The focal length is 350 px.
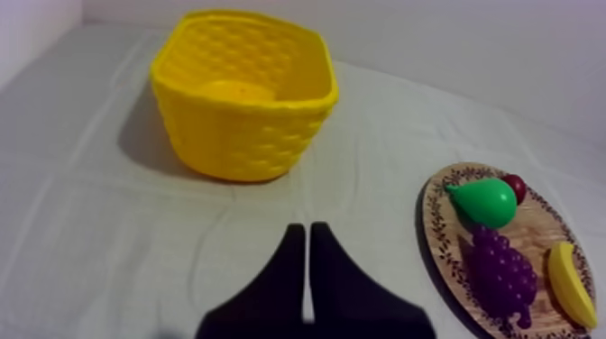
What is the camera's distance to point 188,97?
298mm

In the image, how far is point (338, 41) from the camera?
68.6 centimetres

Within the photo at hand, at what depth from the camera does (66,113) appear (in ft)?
1.349

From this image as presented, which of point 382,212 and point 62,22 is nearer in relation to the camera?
point 382,212

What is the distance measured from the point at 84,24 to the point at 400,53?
72.6 centimetres

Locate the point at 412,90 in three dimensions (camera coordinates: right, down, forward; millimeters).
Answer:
(234, -173, 704)

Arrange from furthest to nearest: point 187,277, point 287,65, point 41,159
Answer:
1. point 287,65
2. point 41,159
3. point 187,277

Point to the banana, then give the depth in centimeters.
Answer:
(572, 283), 33.6 centimeters

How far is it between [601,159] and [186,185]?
112.7 centimetres

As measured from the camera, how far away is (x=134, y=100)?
466mm

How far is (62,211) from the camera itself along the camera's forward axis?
0.300m

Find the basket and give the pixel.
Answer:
(241,91)

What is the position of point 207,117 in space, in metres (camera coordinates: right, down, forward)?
(-0.088, -0.050, 0.312)

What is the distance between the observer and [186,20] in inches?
16.48

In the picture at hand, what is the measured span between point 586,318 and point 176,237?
50.3 cm

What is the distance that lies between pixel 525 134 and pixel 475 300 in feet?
1.877

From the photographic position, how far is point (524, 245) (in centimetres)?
41.6

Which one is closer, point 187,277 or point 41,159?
point 187,277

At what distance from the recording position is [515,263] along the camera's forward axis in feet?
1.025
